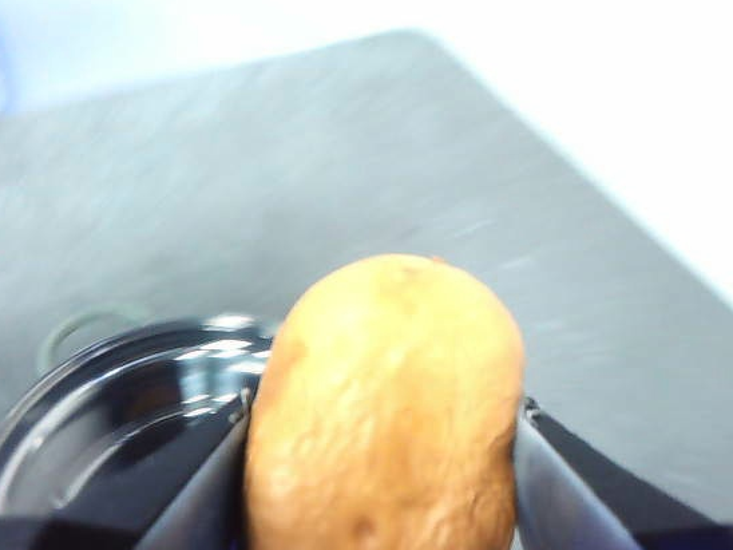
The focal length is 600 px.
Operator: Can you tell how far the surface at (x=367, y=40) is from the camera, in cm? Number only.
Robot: 85.9
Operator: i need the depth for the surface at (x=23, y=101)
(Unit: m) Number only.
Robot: 0.680
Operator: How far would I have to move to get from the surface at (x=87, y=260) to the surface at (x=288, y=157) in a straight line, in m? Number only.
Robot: 0.243
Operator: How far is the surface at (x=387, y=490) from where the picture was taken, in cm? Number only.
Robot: 10.3
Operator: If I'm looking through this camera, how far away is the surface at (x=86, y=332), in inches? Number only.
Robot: 20.5
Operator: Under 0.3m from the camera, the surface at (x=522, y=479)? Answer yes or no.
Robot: Yes.
